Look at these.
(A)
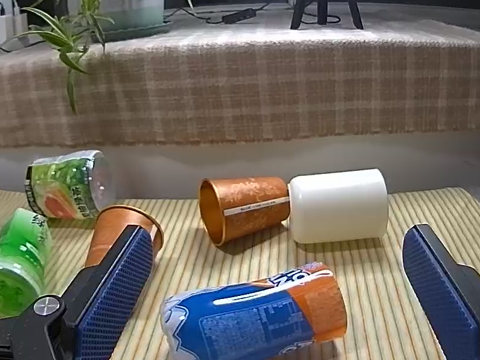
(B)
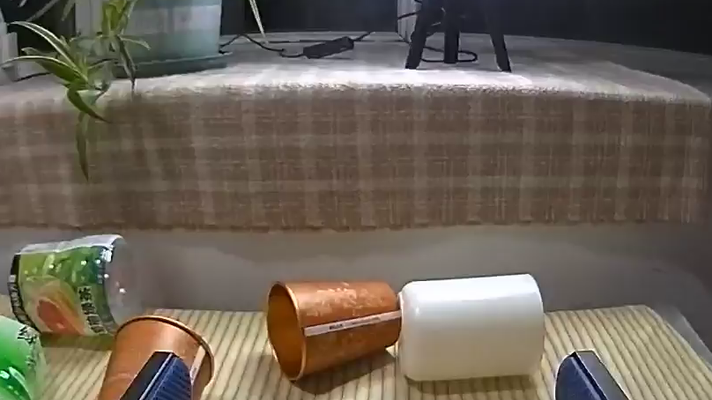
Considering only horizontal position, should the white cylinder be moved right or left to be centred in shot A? Left.
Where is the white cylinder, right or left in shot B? Right.
